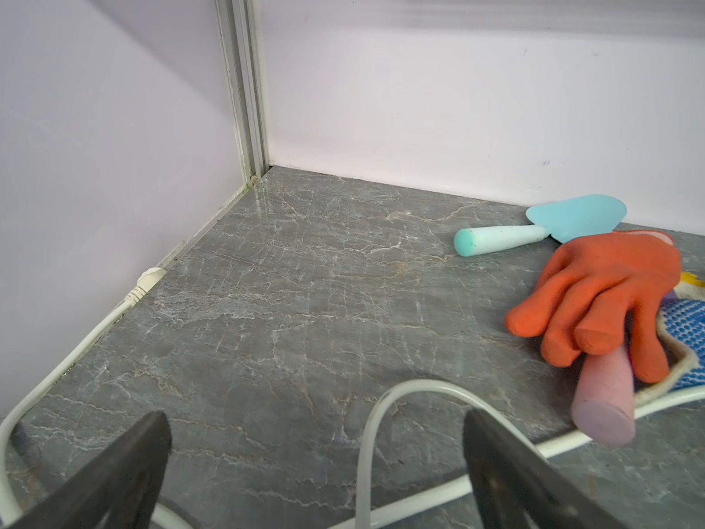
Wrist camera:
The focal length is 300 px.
After a vertical flip (top swapped with bottom), which half of the image would the orange glove be in, right or left?
right
Where should a robot be, left or right of the orange glove, to pull it away from the side edge of the picture it's nearest?
left
If the camera may only move in a straight line, which of the blue trowel or the orange glove is the longer trip to bump?
the blue trowel
Pushing it away from the image centre, which direction does the blue trowel go: right or left?
right
